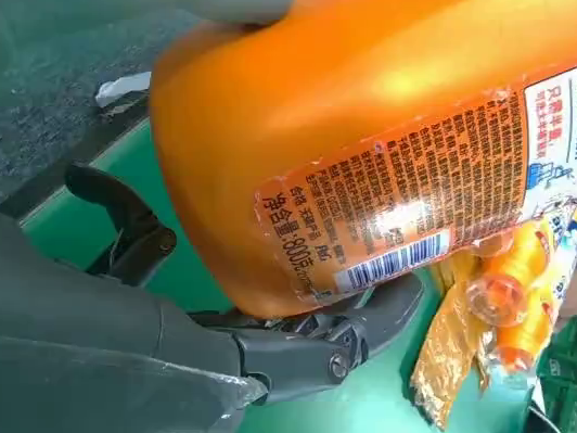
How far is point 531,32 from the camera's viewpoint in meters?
0.106

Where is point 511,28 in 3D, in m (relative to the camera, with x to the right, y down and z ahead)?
(0.052, -0.044, 0.107)

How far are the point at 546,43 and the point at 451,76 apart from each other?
0.92 inches

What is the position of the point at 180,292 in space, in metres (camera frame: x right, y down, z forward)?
(-0.056, 0.040, 0.246)

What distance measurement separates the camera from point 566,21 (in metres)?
0.106

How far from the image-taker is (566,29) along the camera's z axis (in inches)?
4.17

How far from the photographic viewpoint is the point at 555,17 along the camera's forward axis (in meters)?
0.106

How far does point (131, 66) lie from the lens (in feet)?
3.177

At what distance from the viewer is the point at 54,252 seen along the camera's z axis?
0.199 metres

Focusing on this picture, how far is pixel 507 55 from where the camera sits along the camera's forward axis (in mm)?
107

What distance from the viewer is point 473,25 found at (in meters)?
0.107

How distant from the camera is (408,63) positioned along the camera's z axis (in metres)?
0.108

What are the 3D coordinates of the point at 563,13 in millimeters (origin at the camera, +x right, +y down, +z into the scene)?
(64, -47, 106)
